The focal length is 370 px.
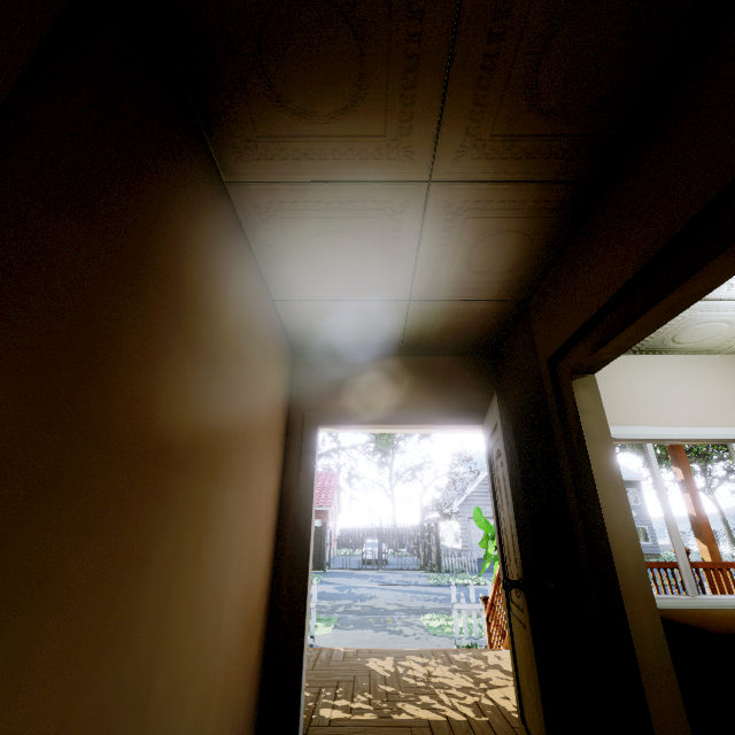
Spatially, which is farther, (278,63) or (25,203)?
(278,63)

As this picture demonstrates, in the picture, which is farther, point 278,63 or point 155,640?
point 278,63

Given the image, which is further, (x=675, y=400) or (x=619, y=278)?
(x=675, y=400)

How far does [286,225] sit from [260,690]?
9.62 ft

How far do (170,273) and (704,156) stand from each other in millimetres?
1904

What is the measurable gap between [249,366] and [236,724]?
193cm

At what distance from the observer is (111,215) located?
3.34 ft

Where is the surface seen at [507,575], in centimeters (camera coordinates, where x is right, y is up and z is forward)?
(99, -148, 261)

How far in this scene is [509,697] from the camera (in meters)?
3.06

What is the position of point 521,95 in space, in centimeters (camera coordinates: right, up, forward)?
(60, 105, 142)

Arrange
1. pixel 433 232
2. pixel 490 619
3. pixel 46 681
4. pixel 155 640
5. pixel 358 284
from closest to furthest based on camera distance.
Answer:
pixel 46 681 < pixel 155 640 < pixel 433 232 < pixel 358 284 < pixel 490 619

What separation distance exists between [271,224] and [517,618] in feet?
9.24

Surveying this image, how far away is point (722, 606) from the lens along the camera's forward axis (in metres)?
2.66

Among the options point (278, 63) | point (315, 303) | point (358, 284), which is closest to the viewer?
point (278, 63)

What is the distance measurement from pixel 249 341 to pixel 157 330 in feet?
3.10

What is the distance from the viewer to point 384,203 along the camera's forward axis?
190 cm

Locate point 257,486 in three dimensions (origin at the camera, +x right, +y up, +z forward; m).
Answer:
(-0.70, -0.76, 2.35)

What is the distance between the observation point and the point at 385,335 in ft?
10.4

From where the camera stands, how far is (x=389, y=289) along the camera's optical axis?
257 cm

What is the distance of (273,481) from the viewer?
2.74m

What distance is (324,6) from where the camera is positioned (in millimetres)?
1184

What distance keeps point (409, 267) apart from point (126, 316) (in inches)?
65.8

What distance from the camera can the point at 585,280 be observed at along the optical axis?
196 centimetres
